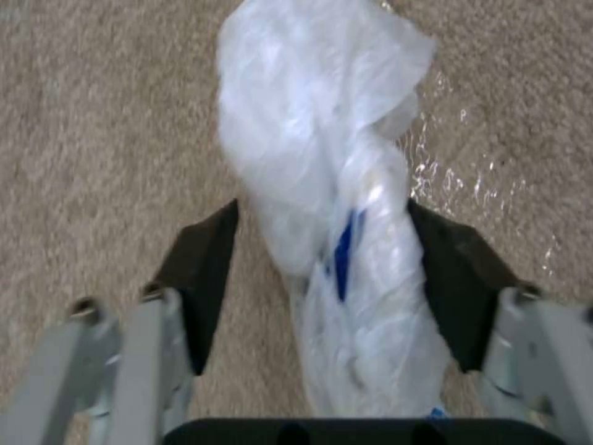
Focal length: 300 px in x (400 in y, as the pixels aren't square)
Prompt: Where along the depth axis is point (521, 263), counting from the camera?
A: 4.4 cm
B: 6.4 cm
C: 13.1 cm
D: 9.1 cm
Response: C

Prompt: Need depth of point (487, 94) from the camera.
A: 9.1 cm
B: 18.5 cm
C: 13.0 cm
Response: C

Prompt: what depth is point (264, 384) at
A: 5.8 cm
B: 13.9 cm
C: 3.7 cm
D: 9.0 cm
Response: B

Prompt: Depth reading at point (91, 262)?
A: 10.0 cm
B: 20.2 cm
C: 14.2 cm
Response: C

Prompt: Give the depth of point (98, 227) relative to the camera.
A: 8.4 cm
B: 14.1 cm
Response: B

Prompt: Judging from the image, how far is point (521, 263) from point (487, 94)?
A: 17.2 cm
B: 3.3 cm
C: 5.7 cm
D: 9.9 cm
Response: C

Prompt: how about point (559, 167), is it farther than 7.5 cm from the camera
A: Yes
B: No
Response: A

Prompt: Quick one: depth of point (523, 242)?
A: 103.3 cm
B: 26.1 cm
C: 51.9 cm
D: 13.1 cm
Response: D

